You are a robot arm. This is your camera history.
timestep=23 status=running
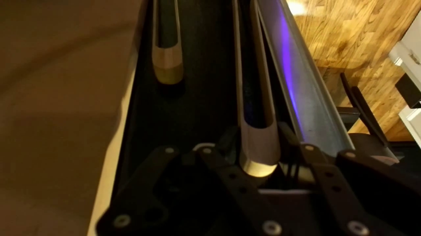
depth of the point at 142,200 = 0.090 metres.
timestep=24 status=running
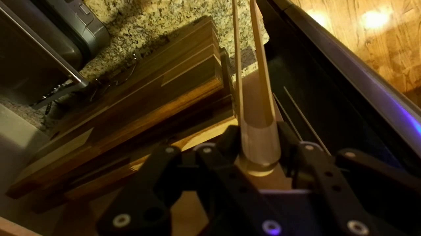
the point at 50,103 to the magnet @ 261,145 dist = 0.788 metres.
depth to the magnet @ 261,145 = 0.152 metres.
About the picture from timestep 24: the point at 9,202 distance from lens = 0.535 metres.
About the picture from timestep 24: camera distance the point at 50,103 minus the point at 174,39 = 0.100 metres.
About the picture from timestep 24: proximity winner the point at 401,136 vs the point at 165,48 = The point at 401,136.
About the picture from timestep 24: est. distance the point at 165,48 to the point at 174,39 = 0.045 metres.
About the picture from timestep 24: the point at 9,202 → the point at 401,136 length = 0.752 metres.
